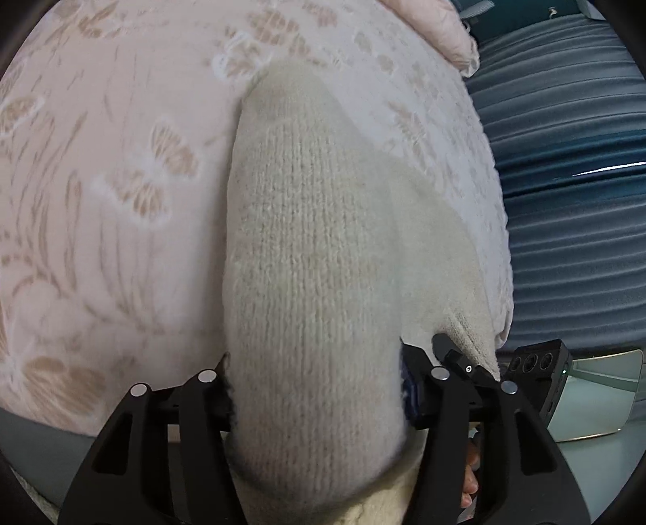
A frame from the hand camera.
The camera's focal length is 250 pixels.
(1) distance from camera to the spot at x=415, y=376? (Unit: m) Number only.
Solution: 0.082
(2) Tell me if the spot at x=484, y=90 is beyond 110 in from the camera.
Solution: No.
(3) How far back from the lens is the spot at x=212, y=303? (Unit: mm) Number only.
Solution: 139
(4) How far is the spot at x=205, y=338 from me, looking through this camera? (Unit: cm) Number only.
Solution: 13.3
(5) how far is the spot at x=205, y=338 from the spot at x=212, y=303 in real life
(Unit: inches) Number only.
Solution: 0.9
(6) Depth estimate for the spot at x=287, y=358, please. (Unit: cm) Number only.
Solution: 8.0
